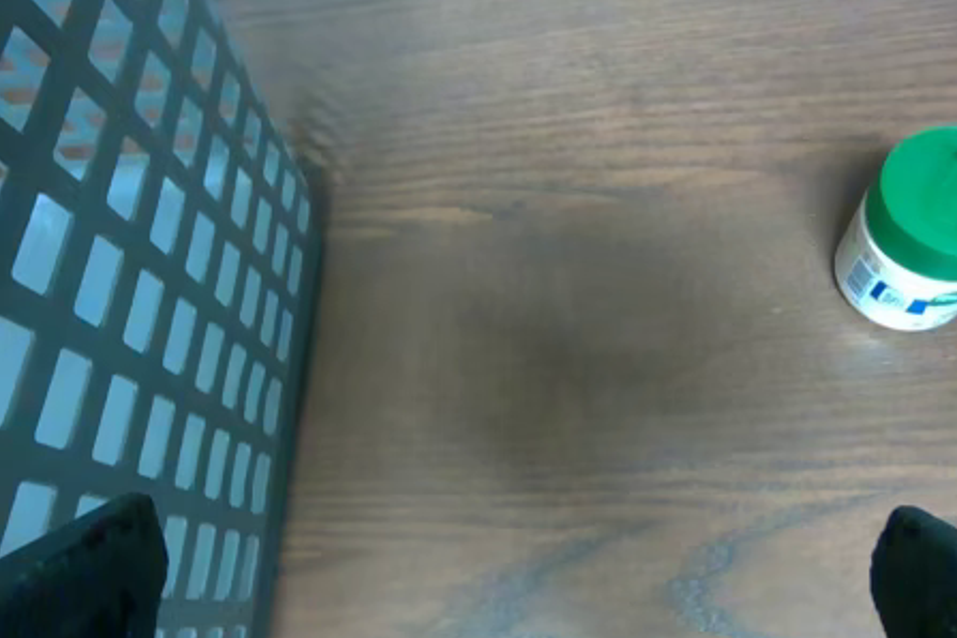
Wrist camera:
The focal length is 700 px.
[request] How far should the end effector advance along its axis to be level with the jar?
[reply] Around 20.1 cm.
[request] What's the sideways correction so the jaws line up with the jar?
[reply] Right by 17.2 cm.
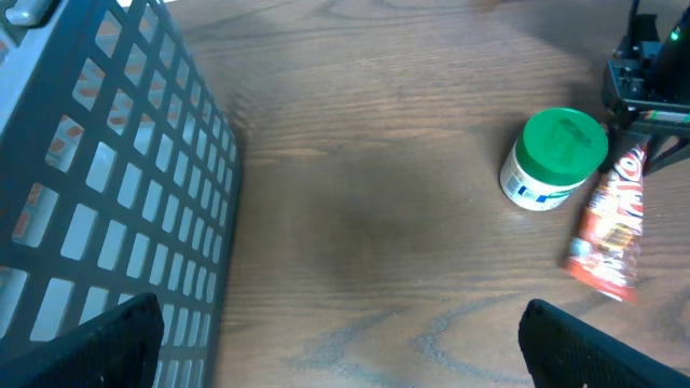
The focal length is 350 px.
[request] How far should the end effector advance along its axis to be level with the wrapper near (605,248)?
[reply] Around 20.3 cm.
[request] What's the sideways correction so the jaws line up with the wrapper near (605,248)?
[reply] Right by 24.5 cm.
